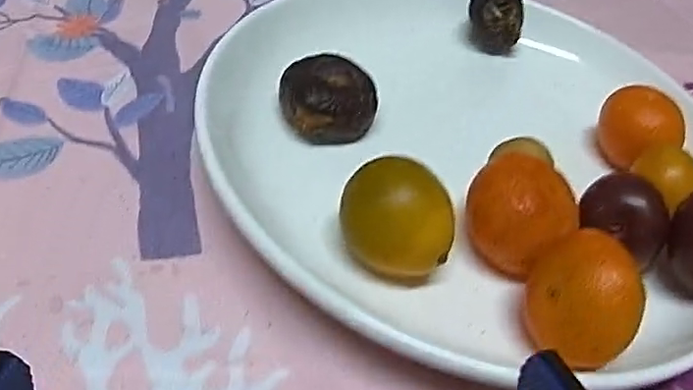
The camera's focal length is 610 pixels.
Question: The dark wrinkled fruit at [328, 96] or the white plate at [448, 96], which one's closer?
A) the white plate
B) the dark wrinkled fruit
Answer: B) the dark wrinkled fruit

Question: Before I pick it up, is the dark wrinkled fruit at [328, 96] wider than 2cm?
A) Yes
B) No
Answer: A) Yes

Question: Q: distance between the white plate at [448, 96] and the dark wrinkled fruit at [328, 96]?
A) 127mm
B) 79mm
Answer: B) 79mm

